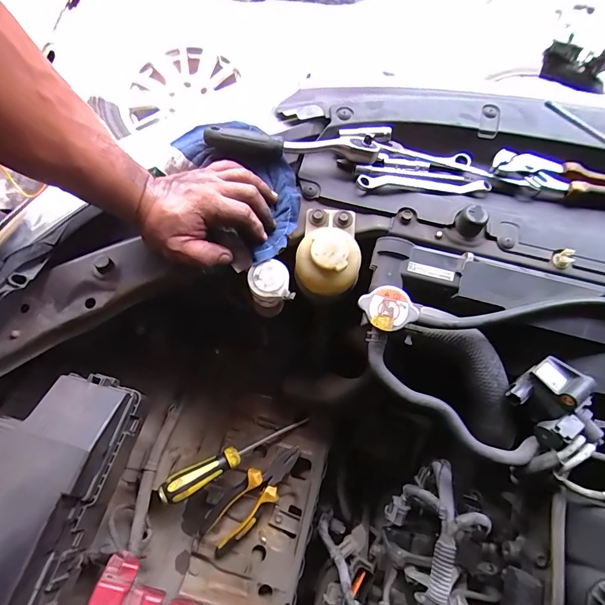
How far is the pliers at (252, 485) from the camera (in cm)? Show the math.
Edge pixels: (299, 456), (215, 550)
Physical size parallel to the image plane ≈ 17.9 cm
Size in the image = sqrt((299 - 215)^2 + (550 - 456)^2) = 126 px
Focal length ≈ 380 px
Depth = focal length * physical size / size in the image = 380 * 17.9 / 126 = 54.0 cm
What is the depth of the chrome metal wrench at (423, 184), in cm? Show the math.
Edge pixels: (356, 181), (490, 188)
Physical size parallel to the image plane ≈ 16.2 cm
Size in the image = sqrt((490 - 356)^2 + (188 - 181)^2) = 134 px
Depth = focal length * physical size / size in the image = 380 * 16.2 / 134 = 45.9 cm
